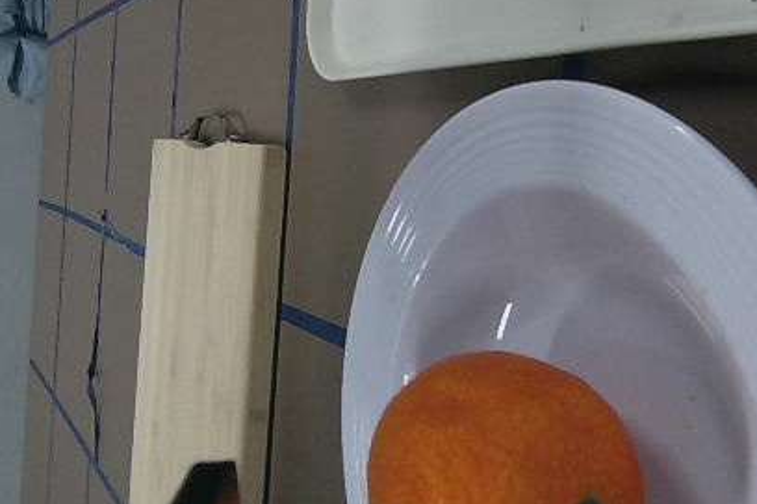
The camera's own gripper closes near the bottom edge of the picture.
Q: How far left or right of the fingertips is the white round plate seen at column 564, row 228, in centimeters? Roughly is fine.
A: Right by 3 cm
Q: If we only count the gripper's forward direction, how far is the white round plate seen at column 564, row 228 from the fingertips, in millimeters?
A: About 100 mm
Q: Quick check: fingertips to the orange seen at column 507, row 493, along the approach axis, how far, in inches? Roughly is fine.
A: About 2 in
